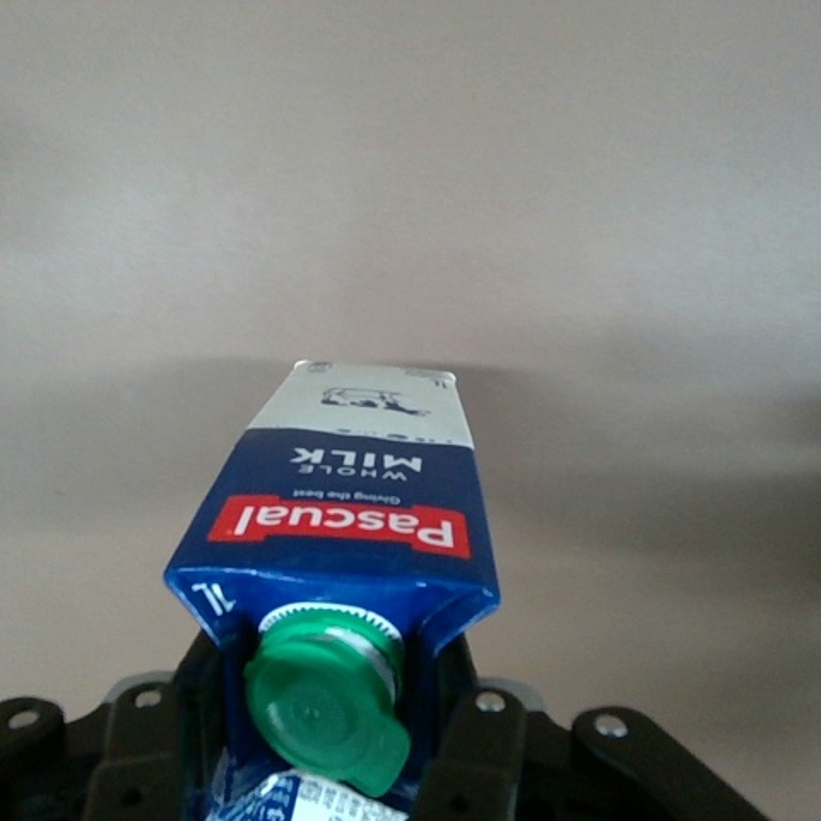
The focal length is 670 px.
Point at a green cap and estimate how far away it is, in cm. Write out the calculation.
Position in the image: (324, 702)
Edge pixels: (304, 768), (363, 620)
Size in pixels = sqrt((363 - 304)^2 + (768 - 620)^2) = 159 px
Real size ≈ 3.1 cm
Depth = focal length * real size / size in pixels = 670 * 3.1 / 159 = 13.1 cm
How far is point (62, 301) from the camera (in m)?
0.420
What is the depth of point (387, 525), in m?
0.142
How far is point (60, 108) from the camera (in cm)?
39.9
